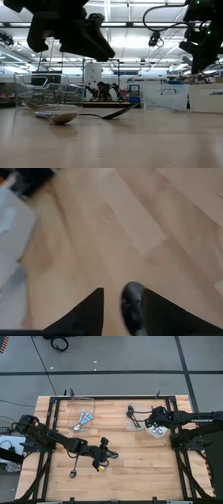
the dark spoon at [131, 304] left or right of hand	right
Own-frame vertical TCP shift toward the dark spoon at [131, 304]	down
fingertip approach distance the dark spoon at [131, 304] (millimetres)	70
